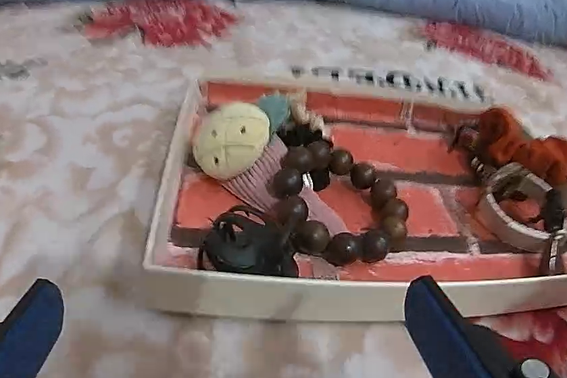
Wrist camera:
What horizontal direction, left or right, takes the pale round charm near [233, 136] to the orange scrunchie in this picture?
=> right
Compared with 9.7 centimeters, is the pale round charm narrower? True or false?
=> true
